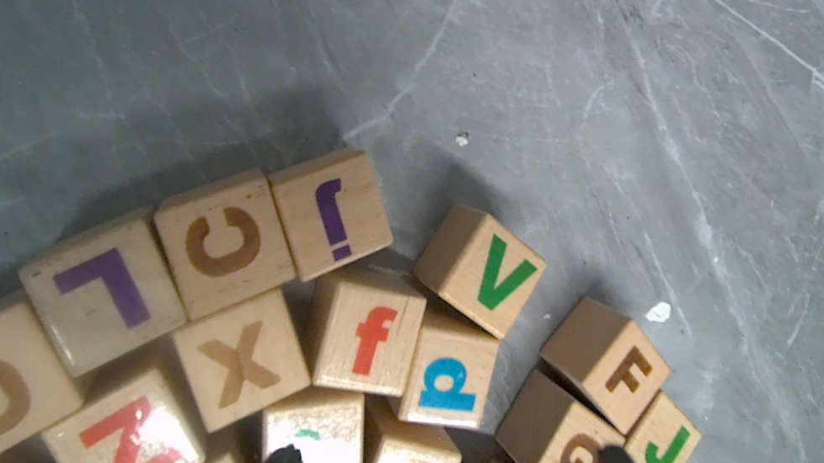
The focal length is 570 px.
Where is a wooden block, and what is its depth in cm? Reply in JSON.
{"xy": [329, 199], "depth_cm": 16.3}
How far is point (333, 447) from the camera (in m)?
0.167
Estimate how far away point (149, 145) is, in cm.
17.1
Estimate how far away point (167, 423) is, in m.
0.149
